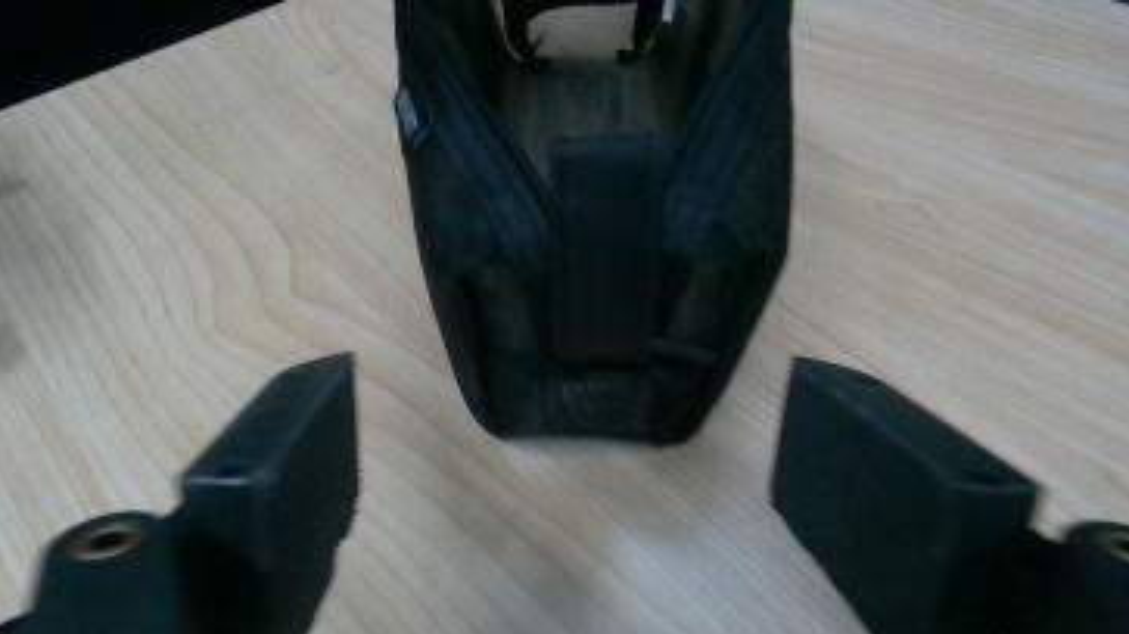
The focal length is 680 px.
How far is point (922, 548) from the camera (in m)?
0.071
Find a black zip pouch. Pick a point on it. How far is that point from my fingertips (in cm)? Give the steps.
Where the fingertips would meet: pixel (553, 411), depth: about 11.2 cm
Black zip pouch: pixel (598, 169), depth: about 10.8 cm
Ahead = object depth - fingertip depth = 10.8 - 11.2 = -0.4 cm
Right of the fingertips: about 0.7 cm
Down from the fingertips: about -3.9 cm
Total distance = sqrt(ahead^2 + right^2 + down^2) = sqrt((-0.4)^2 + 0.7^2 + (-3.9)^2) = 4.0 cm
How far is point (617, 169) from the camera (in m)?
0.108
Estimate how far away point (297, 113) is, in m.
0.280
